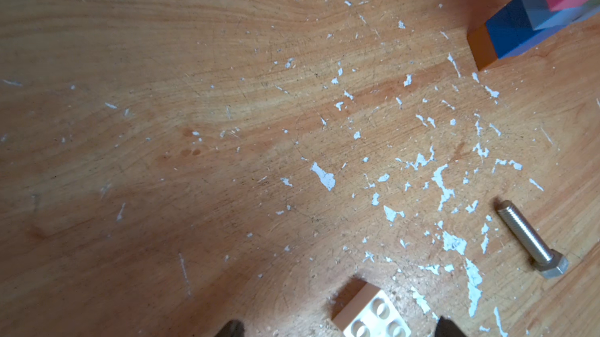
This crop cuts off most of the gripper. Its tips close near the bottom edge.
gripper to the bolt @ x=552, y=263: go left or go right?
Right.
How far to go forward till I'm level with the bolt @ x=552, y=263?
10.0 cm.
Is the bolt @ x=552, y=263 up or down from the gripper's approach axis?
Down.
